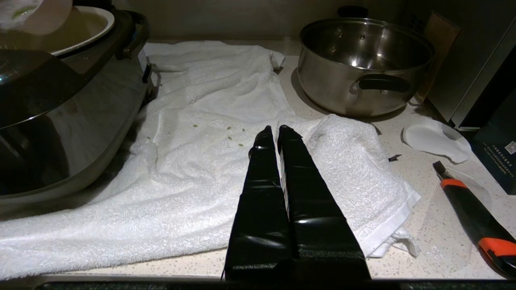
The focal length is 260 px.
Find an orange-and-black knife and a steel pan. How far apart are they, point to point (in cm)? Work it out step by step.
Orange-and-black knife: at (475, 214), depth ≈ 33.8 cm
Steel pan: at (363, 60), depth ≈ 58.6 cm
Gap in the image plane ≈ 28.9 cm
Depth gap = 58.6 - 33.8 = 24.8 cm
Straight-line distance = √(gap in the image plane² + depth gap²) = √(28.9² + 24.8²) = 38.1 cm
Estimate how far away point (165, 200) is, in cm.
34.9
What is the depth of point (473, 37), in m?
0.404
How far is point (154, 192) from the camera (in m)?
0.359
